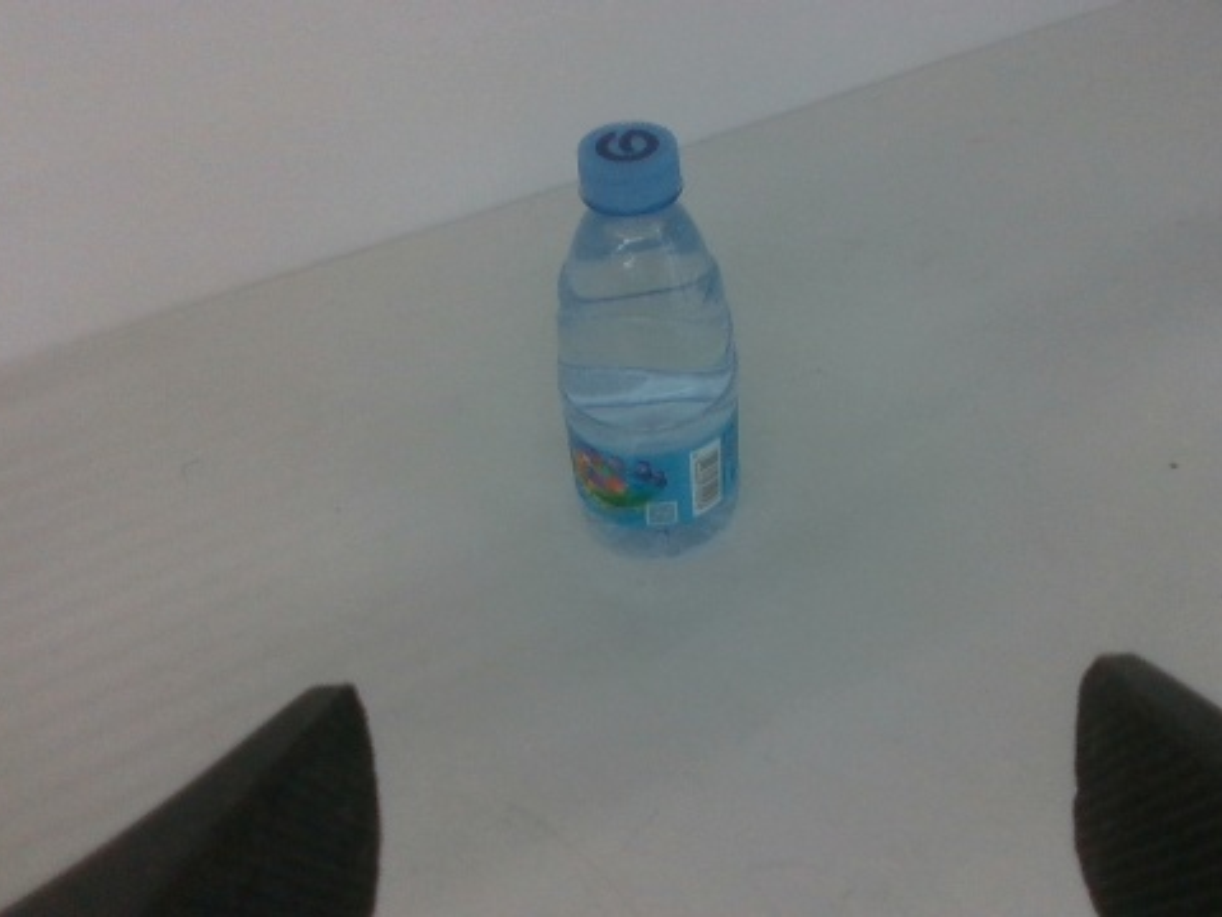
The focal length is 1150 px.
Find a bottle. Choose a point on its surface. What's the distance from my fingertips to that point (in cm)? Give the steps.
Where the fingertips would meet: at (737, 758), depth ≈ 11.9 cm
Bottle: at (650, 345), depth ≈ 38.6 cm
Forward = object depth - fingertip depth = 38.6 - 11.9 = 26.7 cm
Right of the fingertips ≈ -2.0 cm
Down from the fingertips ≈ -6.9 cm
Distance = √(forward² + right² + down²) = √(26.7² + (-2.0)² + (-6.9)²) = 27.6 cm
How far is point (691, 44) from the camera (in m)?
0.65
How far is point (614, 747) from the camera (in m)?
0.40
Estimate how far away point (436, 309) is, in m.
0.60
